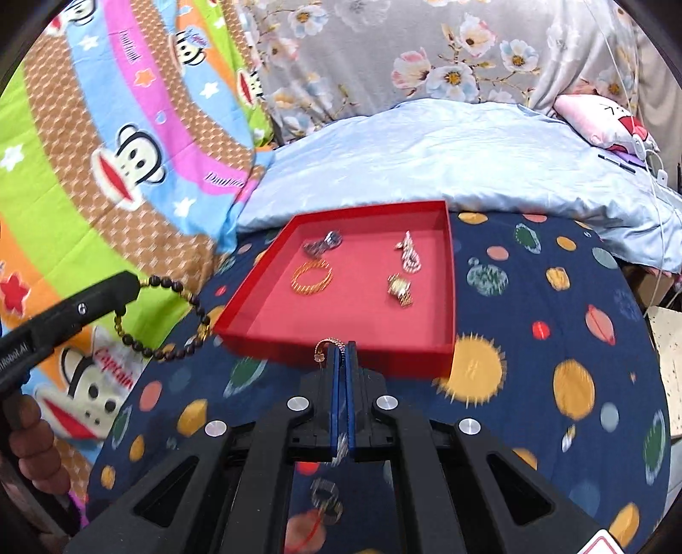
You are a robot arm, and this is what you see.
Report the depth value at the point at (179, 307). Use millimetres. 401 mm
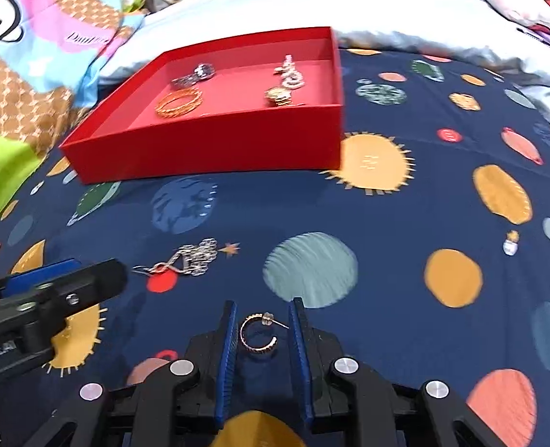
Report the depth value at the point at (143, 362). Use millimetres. 136 mm
